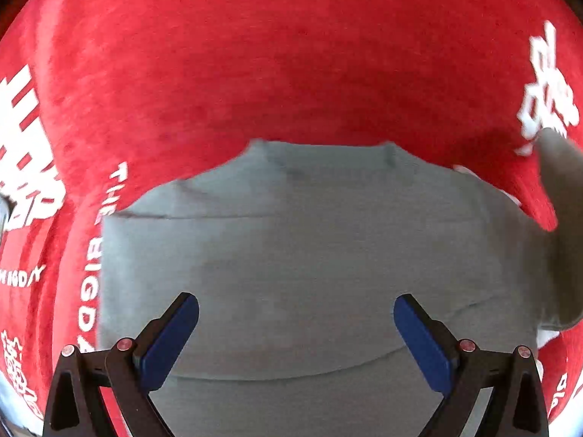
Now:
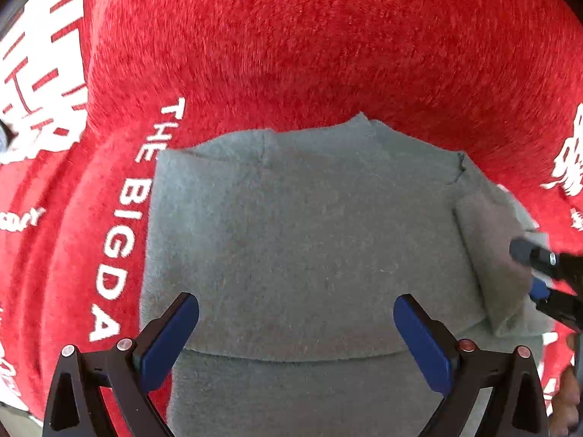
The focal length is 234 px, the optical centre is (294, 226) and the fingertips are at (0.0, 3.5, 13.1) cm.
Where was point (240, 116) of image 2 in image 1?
[165, 169]
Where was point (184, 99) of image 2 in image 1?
[124, 163]
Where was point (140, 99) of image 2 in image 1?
[94, 170]
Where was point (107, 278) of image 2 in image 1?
[84, 316]
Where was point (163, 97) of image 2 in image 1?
[109, 165]
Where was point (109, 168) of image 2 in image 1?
[80, 230]
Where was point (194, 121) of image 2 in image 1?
[131, 182]
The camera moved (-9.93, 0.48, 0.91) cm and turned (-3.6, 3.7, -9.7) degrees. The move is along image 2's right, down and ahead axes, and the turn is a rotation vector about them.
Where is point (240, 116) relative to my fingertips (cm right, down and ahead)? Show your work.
In image 1: (165, 169)
Lens distortion: too large to triangulate
Estimated depth ≈ 21.8 cm
Right of the camera ≈ -5.6 cm
Down from the camera ≈ -11.4 cm
From the fingertips = (right, down, depth) - fingertips = (-5.6, -11.4, 21.8) - (0.0, 3.5, 13.1) = (-5.6, -14.9, 8.7) cm
Would closing now pinch that exact spot? no
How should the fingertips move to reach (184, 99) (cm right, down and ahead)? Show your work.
In image 1: (124, 163)
Lens distortion: too large to triangulate
Estimated depth ≈ 21.2 cm
Right of the camera ≈ -12.3 cm
Down from the camera ≈ -14.2 cm
From the fingertips = (right, down, depth) - fingertips = (-12.3, -14.2, 21.2) - (0.0, 3.5, 13.1) = (-12.3, -17.7, 8.1) cm
Would closing now pinch that exact spot? no
